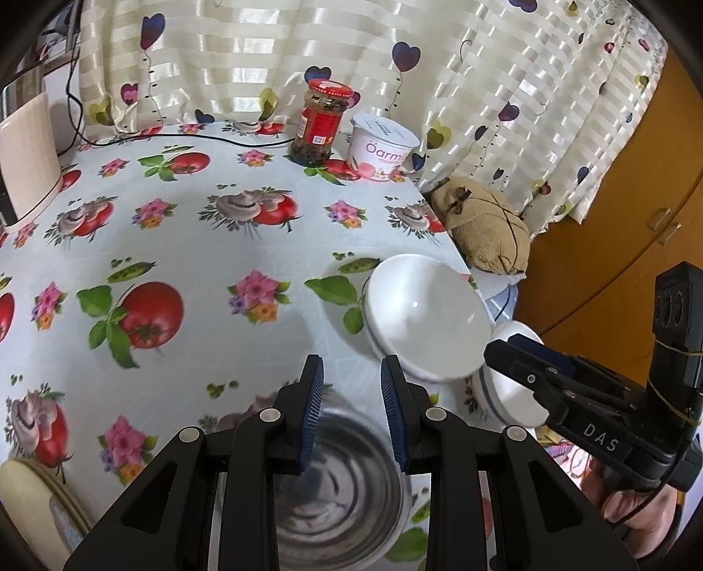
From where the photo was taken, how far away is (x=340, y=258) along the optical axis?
0.293m

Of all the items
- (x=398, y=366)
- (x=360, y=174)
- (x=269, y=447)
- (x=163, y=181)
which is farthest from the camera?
(x=360, y=174)

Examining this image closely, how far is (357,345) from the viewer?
240 mm

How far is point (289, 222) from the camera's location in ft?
0.985

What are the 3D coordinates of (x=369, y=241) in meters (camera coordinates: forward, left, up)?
(0.323, -0.025, 0.065)

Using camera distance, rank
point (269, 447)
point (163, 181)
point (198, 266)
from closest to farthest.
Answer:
1. point (269, 447)
2. point (198, 266)
3. point (163, 181)

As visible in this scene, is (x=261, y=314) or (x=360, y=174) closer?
(x=261, y=314)

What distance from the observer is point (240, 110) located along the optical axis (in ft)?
1.245

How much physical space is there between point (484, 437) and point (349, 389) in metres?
0.157

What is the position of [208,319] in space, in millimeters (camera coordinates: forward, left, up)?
(207, 120, -21)

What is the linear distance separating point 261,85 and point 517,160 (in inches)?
28.32

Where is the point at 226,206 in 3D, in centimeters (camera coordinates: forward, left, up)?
(28.4, 14.5, 10.5)

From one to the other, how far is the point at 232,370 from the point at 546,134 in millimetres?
896

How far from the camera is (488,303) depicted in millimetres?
628

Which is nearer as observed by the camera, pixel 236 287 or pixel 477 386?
pixel 477 386

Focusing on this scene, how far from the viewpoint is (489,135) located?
0.544 metres

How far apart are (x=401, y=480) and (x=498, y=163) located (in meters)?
0.807

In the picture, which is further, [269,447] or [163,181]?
[163,181]

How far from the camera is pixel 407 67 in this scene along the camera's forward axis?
1.192 feet

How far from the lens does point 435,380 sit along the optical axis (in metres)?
0.166

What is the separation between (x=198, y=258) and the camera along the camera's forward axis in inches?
9.28

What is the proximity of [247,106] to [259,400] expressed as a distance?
47.9 centimetres

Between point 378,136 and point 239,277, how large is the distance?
0.922 feet
